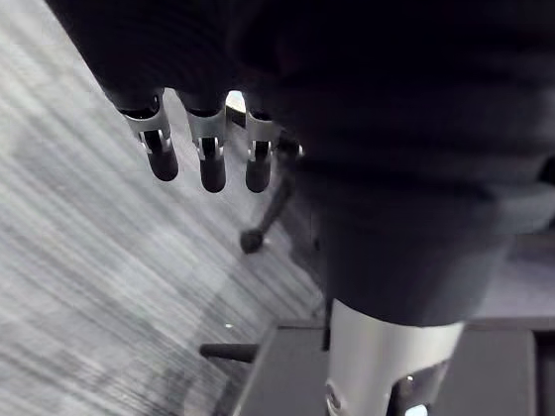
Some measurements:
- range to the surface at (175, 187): 709 mm.
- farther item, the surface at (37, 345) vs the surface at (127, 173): The surface at (127, 173).
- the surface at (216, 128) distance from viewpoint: 154 mm.
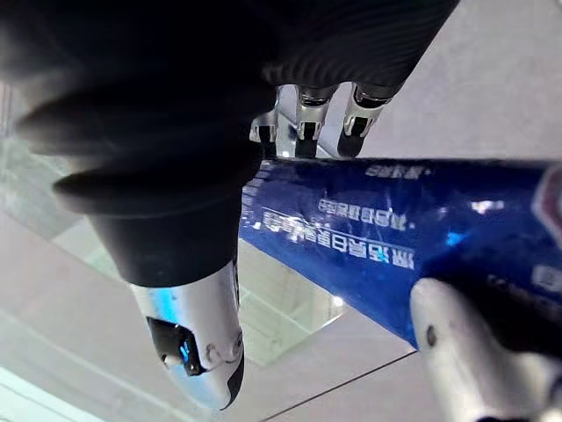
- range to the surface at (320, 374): 799 mm.
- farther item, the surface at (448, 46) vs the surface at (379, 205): The surface at (448, 46).
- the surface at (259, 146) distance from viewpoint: 71 mm.
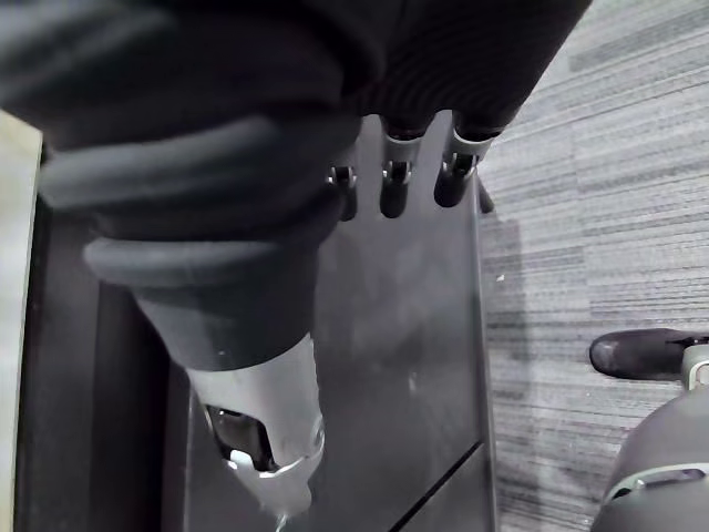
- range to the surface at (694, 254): 458 mm.
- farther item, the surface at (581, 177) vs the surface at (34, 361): The surface at (581, 177).
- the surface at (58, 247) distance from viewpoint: 76 mm.
